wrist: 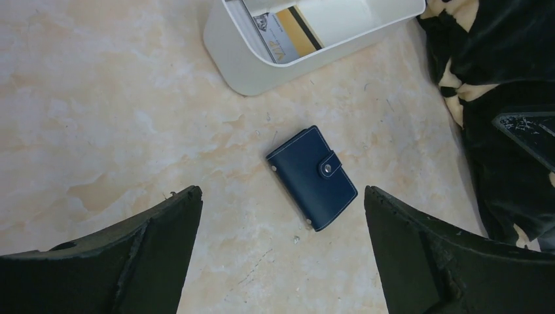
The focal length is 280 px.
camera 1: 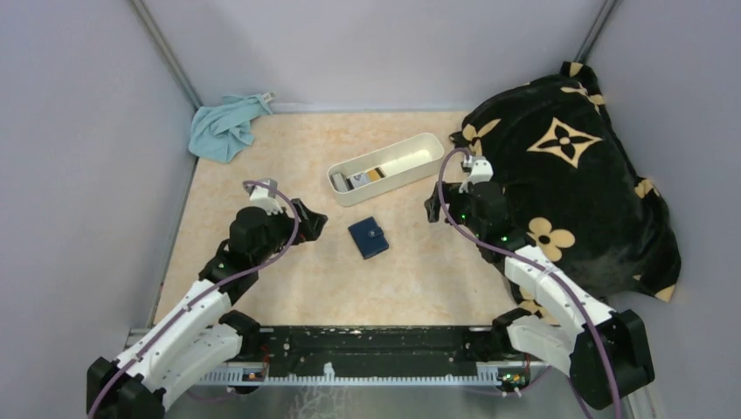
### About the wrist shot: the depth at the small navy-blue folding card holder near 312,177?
32.5 cm.

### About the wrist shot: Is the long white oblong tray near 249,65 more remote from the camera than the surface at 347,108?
No.

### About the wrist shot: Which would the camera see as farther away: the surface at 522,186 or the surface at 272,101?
The surface at 522,186.

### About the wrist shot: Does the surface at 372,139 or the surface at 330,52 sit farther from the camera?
The surface at 372,139.

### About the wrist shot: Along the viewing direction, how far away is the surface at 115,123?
25.6 cm.

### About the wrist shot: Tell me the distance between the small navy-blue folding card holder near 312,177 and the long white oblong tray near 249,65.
14.1 cm.

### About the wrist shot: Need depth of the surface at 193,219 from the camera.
13.6 cm.

